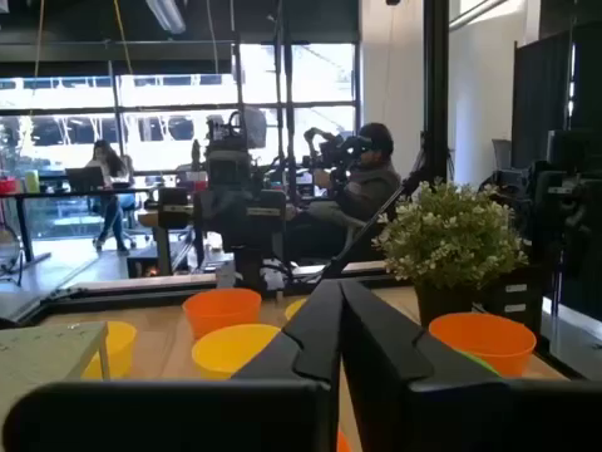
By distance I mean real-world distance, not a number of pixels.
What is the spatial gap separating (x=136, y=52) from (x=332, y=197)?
2.877 metres

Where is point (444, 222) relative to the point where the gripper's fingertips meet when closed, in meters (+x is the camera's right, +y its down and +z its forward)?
(0.171, -0.024, 0.403)

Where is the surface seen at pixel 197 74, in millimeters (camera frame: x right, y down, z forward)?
(-1056, -1542, 4158)

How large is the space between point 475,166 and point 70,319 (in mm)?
3583

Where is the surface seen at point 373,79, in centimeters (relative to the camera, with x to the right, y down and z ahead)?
(70.9, -143.5, 399.6)

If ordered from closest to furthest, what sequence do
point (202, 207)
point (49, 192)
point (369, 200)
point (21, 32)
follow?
point (202, 207) → point (369, 200) → point (49, 192) → point (21, 32)

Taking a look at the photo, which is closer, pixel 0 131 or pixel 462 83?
pixel 462 83

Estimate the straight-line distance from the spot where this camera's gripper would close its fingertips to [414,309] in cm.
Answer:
61.8

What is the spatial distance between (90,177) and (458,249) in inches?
152.88

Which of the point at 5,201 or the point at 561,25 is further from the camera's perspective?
the point at 5,201

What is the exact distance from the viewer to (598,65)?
2375 mm

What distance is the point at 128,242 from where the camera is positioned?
13.532ft

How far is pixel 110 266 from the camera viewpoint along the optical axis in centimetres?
404.4

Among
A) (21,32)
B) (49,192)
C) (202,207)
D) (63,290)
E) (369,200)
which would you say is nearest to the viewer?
(202,207)

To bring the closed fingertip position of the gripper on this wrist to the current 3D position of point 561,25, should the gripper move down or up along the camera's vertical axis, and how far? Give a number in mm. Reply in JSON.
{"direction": "up", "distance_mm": 1312}

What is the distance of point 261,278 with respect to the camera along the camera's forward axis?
77.6 cm

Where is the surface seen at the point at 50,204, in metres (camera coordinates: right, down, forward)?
(-2.560, -0.224, 4.146)

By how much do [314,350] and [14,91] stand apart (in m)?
5.152

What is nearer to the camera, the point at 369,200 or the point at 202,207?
the point at 202,207

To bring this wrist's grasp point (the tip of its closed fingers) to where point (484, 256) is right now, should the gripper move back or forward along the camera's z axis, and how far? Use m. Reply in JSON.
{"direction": "forward", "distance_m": 0.395}

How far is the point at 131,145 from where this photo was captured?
13.779 feet

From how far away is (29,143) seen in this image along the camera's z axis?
163.63 inches

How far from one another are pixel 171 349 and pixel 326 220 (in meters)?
2.041

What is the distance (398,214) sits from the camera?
564 millimetres

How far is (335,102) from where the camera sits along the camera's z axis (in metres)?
4.186

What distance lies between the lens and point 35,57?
405.5 cm

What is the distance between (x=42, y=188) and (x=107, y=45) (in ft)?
5.131
